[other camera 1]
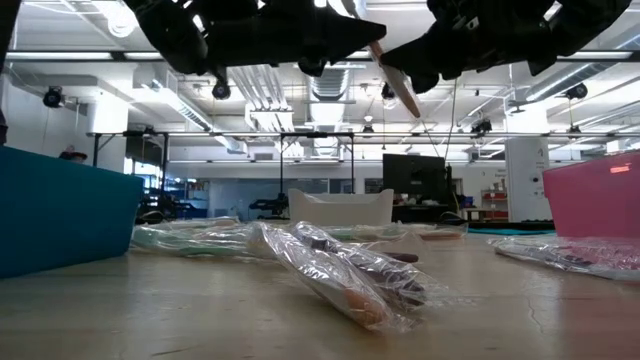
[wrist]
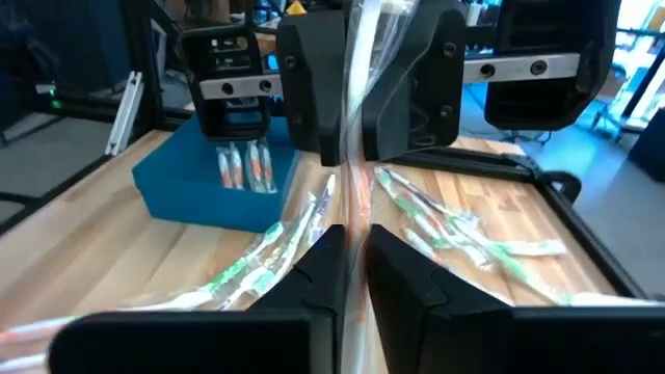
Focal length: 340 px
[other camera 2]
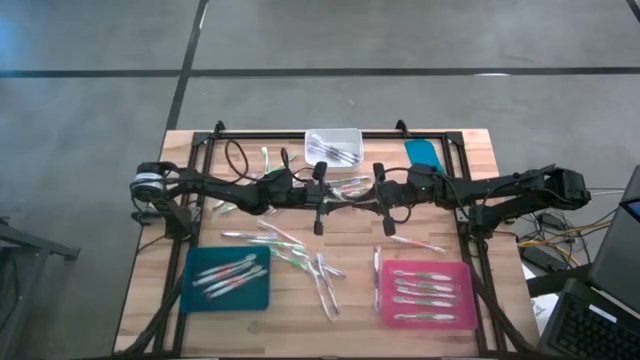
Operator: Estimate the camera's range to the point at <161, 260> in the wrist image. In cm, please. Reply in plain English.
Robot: It's roughly 37.4 cm from the lens.
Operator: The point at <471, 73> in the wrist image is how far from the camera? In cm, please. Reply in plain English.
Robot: It's about 14.4 cm away.
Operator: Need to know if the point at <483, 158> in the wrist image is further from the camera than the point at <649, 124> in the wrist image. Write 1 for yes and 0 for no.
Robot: 0
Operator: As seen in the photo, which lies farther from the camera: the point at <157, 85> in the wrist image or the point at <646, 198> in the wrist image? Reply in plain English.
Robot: The point at <646, 198> in the wrist image, by depth.
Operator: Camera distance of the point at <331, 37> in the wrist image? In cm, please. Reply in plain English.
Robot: Looks like 12.8 cm.
